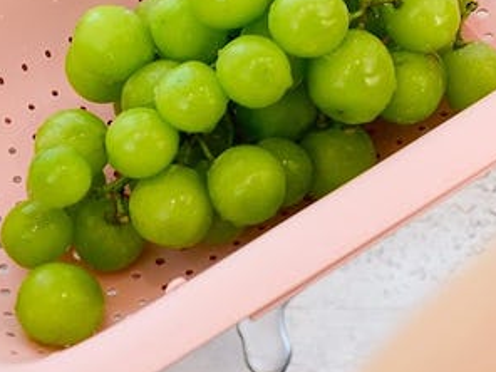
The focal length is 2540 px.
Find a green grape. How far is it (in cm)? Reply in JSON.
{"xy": [352, 79], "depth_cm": 73.9}
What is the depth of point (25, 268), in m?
0.752
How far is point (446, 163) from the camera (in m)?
0.700
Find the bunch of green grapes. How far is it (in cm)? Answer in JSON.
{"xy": [252, 71], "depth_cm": 73.1}
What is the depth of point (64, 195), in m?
0.735
